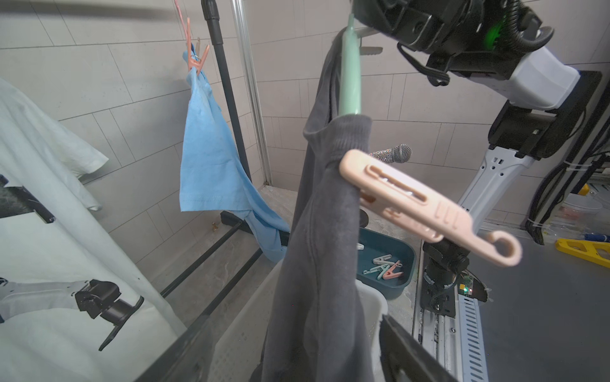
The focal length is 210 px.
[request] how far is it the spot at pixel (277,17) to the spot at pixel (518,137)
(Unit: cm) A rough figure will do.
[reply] 77 centimetres.
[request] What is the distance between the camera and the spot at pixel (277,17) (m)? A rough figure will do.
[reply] 0.75 metres.
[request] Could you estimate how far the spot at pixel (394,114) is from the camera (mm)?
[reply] 721 millimetres.
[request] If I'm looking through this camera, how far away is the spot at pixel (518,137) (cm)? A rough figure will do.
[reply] 38 centimetres.
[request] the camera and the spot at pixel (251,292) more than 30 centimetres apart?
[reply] Yes.
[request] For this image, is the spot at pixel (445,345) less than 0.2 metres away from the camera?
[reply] No.
